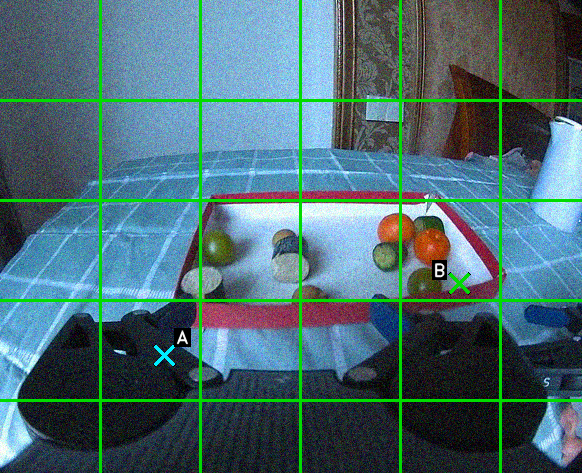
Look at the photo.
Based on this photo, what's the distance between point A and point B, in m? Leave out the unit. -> 0.286
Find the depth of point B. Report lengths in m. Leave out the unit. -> 0.243
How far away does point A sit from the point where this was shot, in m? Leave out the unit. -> 0.066
